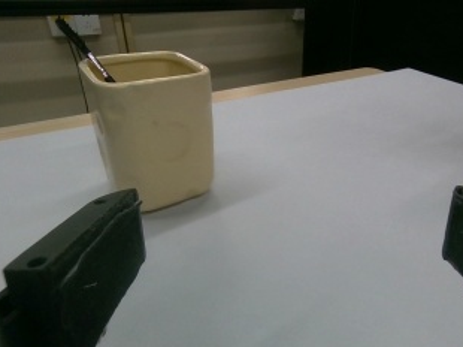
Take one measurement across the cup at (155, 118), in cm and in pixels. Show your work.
True size ≈ 13.1 cm
Opposite edges: (140, 53), (176, 202)
Size in the image = √((176 - 140)² + (202 - 53)²) = 153 px
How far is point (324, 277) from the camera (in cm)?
22.0
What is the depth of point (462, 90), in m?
0.579
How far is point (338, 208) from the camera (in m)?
0.284
